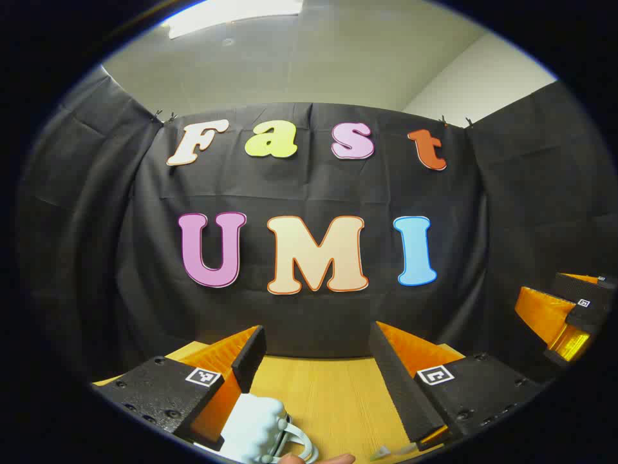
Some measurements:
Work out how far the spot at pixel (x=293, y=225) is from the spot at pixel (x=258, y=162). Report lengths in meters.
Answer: 0.323 metres
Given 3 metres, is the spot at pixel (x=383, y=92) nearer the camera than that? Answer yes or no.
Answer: yes
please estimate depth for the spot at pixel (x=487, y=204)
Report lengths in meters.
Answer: 0.628 metres
